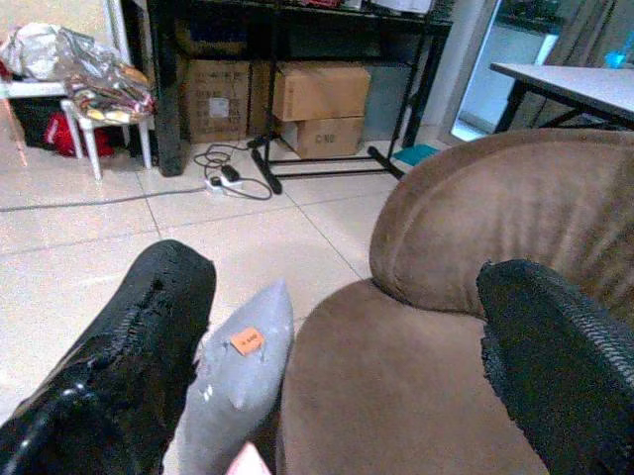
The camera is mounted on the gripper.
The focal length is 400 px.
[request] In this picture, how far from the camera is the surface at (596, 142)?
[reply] The distance from the camera to the surface at (596, 142) comes out to 0.65 meters.
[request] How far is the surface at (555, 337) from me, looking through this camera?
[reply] Looking through the camera, the surface at (555, 337) is about 0.07 meters away.
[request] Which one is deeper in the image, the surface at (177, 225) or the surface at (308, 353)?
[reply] Of the pair the surface at (308, 353) and the surface at (177, 225), the one farther out is the surface at (177, 225).
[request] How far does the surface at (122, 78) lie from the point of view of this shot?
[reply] The estimated depth of the surface at (122, 78) from the camera is 1.42 meters.
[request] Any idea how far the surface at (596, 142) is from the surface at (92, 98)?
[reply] The surface at (92, 98) lies at a distance from the surface at (596, 142) of about 1.50 meters.
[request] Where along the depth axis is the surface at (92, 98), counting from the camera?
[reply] The depth of the surface at (92, 98) is 1.42 meters.
